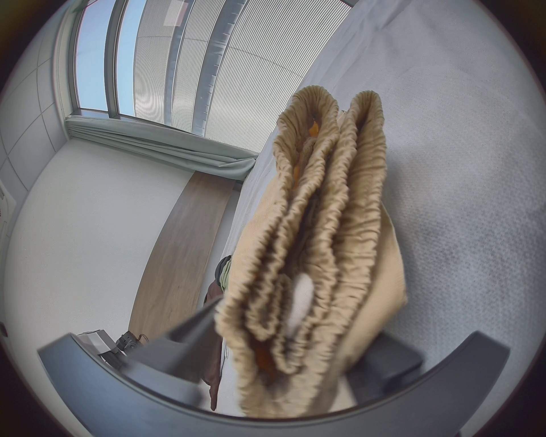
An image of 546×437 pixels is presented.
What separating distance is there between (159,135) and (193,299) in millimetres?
1249

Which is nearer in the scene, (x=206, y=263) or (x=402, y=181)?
(x=402, y=181)

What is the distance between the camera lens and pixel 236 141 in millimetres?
1089

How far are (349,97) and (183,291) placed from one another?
1091 millimetres

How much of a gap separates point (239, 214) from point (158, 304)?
2.456 ft

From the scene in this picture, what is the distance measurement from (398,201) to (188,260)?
105.8 cm

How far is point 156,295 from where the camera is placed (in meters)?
0.692

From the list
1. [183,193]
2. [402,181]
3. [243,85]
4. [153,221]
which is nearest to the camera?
[402,181]

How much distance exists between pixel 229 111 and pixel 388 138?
114.0cm

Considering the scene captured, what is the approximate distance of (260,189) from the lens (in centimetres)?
48.8

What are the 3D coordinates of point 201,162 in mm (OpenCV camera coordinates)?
(-574, -464, 1088)

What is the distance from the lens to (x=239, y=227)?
25.12 inches

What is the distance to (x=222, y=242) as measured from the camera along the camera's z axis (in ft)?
3.399

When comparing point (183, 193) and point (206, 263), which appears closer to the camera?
point (206, 263)

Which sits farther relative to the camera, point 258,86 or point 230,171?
point 230,171

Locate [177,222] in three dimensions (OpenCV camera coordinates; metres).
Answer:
(-0.689, 0.023, 0.964)

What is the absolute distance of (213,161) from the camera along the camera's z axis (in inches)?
43.22

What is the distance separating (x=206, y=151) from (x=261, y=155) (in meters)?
0.495

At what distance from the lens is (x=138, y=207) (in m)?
0.900

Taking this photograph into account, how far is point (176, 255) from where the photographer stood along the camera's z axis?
859mm

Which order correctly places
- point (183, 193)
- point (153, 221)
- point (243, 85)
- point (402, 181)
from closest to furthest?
point (402, 181)
point (243, 85)
point (153, 221)
point (183, 193)

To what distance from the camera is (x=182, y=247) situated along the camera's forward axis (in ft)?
2.946

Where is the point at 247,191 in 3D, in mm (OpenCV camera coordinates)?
(-138, -157, 814)
